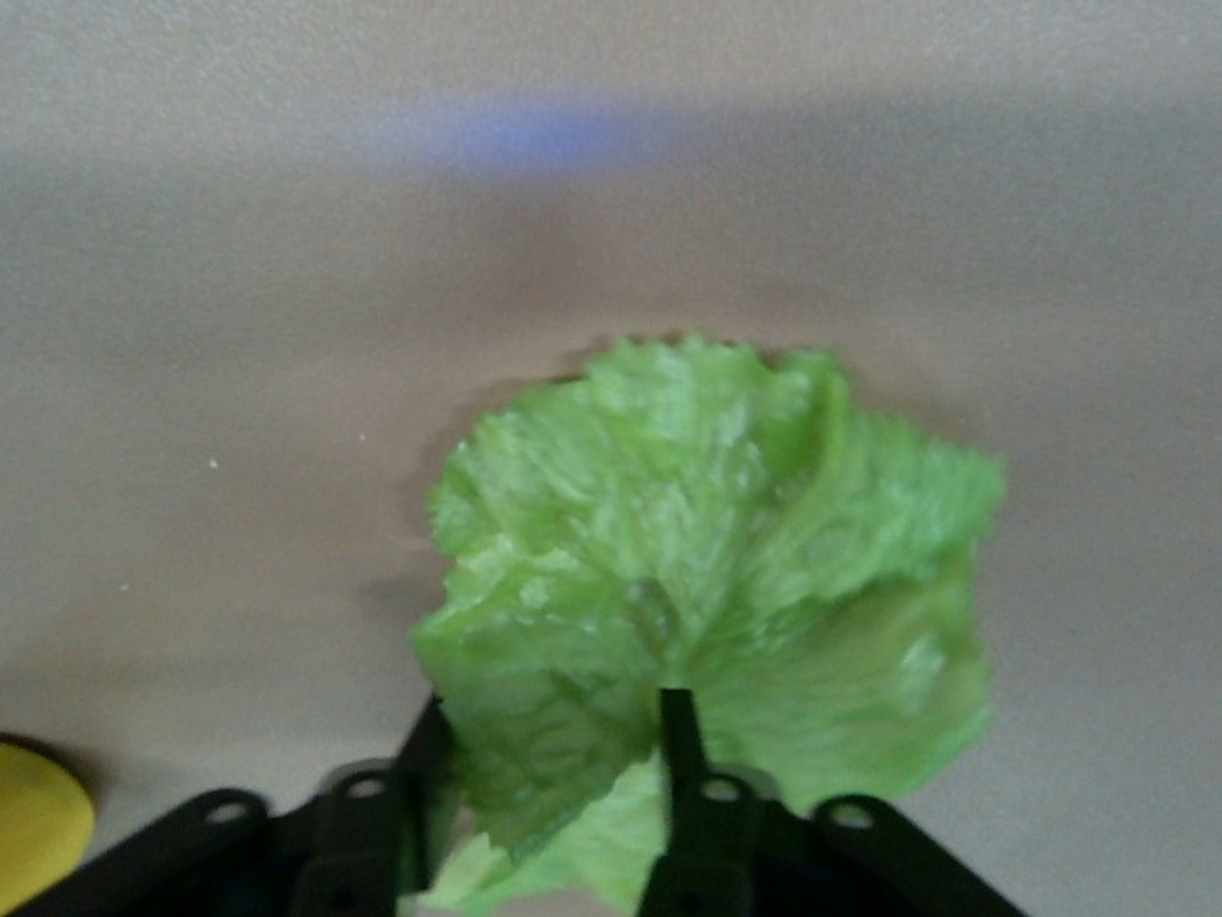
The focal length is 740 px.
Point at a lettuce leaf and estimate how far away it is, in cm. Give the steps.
Position in the image: (707, 575)
Endpoints: (413, 629), (972, 614)
Span in pixels = √((972 − 413)² + (629 − 614)²) = 559 px
Physical span ≈ 10.7 cm
Distance from the camera = focal length × physical span ÷ span in pixels = 740 × 10.7 ÷ 559 = 14.2 cm
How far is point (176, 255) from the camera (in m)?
0.126
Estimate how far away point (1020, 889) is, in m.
0.210
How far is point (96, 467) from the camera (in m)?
0.143
